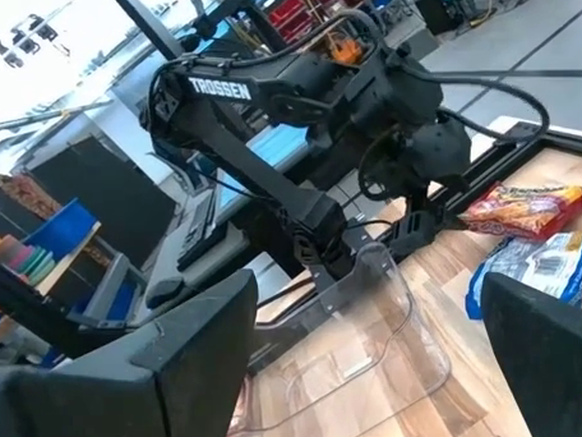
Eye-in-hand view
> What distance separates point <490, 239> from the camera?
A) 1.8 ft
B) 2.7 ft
A
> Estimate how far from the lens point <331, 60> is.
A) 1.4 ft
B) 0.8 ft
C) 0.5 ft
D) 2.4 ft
A
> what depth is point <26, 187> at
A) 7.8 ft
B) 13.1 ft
B
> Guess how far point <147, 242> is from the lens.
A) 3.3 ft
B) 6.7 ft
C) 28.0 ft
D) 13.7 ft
D
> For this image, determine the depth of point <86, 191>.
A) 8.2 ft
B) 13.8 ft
B
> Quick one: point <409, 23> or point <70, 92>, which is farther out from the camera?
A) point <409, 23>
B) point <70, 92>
A
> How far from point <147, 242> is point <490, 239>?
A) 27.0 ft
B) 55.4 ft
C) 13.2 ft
C
